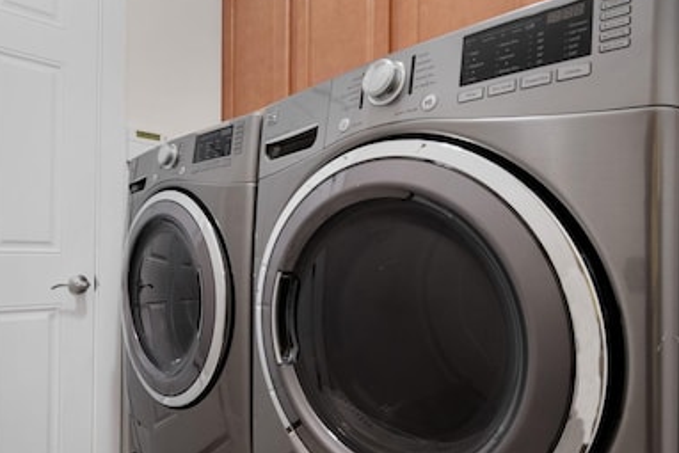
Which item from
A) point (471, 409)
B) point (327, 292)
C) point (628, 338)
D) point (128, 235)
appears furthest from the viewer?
point (128, 235)

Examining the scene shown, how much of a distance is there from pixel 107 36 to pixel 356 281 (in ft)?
4.61

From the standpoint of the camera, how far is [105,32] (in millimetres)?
1660

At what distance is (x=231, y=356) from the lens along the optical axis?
1.01 metres

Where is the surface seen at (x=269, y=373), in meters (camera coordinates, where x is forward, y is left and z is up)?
(0.91, 0.14, -0.29)

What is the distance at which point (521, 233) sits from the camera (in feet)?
2.13

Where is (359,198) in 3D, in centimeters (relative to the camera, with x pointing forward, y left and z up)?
(80, -3, 4)

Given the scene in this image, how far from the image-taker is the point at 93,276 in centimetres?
157

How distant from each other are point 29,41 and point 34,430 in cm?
127

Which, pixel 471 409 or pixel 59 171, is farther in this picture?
pixel 59 171

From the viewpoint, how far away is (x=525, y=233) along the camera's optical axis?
65 centimetres

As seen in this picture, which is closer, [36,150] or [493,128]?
[493,128]

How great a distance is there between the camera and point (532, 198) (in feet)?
2.15

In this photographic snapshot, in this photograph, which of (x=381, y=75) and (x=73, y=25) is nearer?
(x=381, y=75)

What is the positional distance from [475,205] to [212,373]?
691 mm

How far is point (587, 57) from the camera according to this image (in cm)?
66

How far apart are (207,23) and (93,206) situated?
0.91 m

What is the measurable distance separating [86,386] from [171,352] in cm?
57

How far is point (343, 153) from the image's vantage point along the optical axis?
2.76ft

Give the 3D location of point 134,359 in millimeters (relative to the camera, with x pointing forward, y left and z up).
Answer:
(1308, 599, -389)

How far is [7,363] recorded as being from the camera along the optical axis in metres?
1.36

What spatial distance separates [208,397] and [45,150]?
1.02 meters

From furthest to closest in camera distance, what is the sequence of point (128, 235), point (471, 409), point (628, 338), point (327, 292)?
1. point (128, 235)
2. point (327, 292)
3. point (471, 409)
4. point (628, 338)
